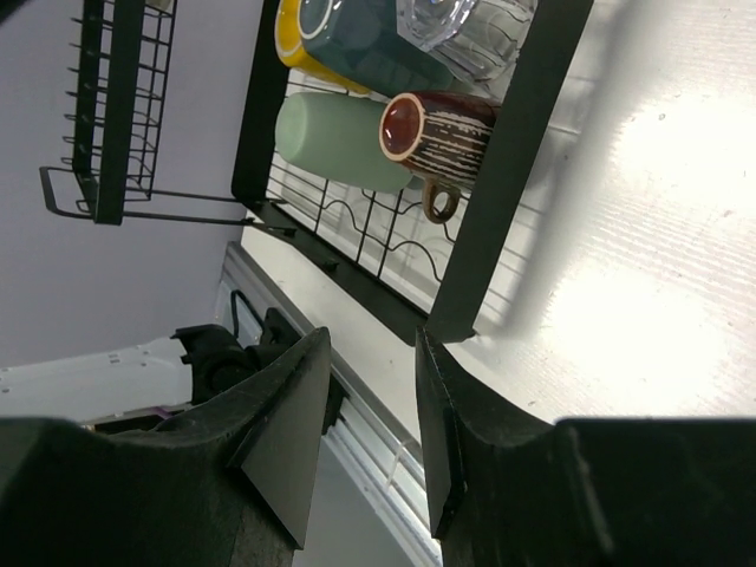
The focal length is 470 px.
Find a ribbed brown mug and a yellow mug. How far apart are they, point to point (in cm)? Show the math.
Ribbed brown mug: at (434, 130), depth ≈ 27.5 cm
Yellow mug: at (289, 50), depth ≈ 39.8 cm
Offset across the image ≈ 15.7 cm
Depth offset = 39.8 - 27.5 = 12.3 cm
Total distance = √(offset across the image² + depth offset²) = √(15.7² + 12.3²) = 19.9 cm
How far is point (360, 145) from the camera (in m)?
0.366
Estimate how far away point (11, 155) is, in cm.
56.8
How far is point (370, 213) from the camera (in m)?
0.461
